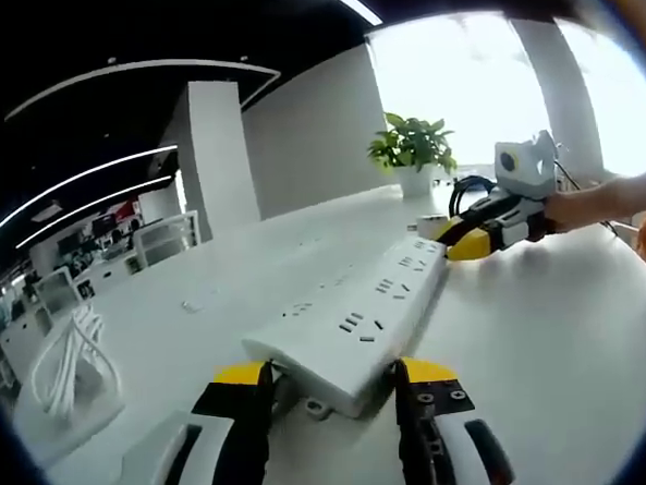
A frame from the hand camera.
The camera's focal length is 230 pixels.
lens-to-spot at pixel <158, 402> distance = 102 millimeters
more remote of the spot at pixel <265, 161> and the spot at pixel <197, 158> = the spot at pixel <265, 161>
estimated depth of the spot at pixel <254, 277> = 318 millimeters
